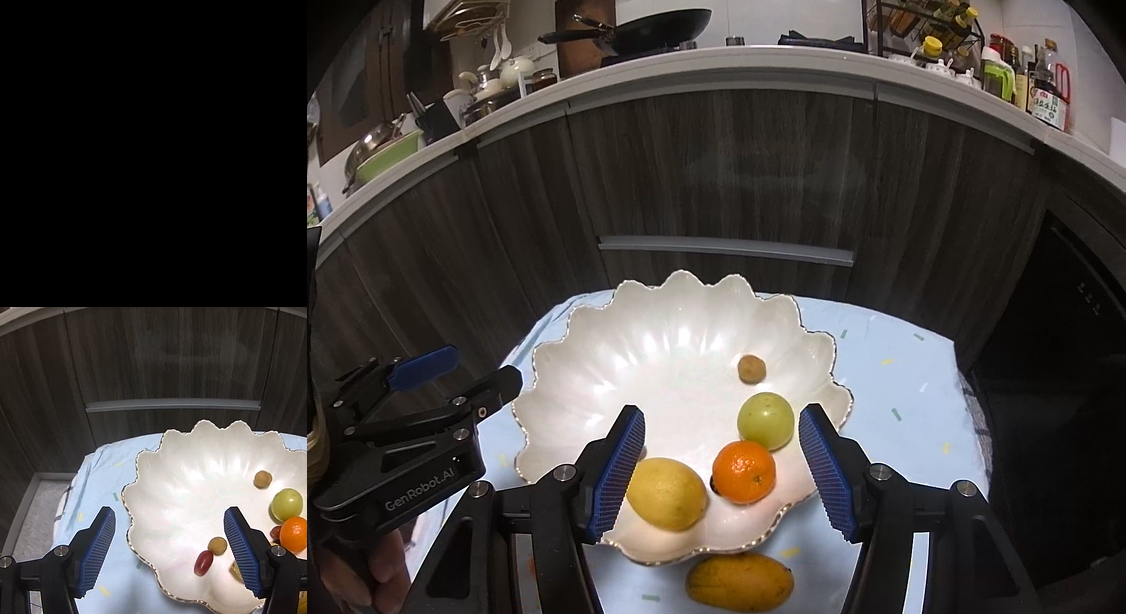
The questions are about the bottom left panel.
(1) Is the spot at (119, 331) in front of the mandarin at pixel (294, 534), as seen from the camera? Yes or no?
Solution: no
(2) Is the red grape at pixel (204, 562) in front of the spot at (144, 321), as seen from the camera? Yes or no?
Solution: yes
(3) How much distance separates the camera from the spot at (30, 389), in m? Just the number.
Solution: 0.601
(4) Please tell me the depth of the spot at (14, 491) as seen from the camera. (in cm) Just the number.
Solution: 76.0
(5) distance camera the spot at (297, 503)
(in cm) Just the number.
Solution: 22.6
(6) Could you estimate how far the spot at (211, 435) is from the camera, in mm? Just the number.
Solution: 324
